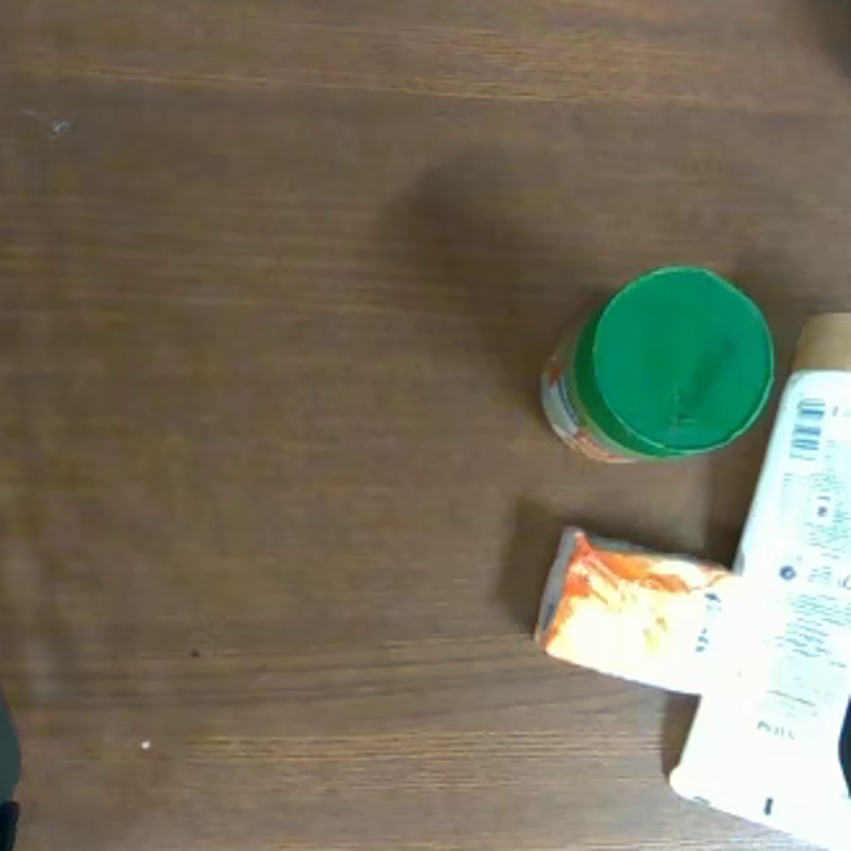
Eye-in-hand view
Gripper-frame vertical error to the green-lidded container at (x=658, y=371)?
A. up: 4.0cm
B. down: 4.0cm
B
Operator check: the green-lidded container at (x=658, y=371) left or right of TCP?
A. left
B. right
B
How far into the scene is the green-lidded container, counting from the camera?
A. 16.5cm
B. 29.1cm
B
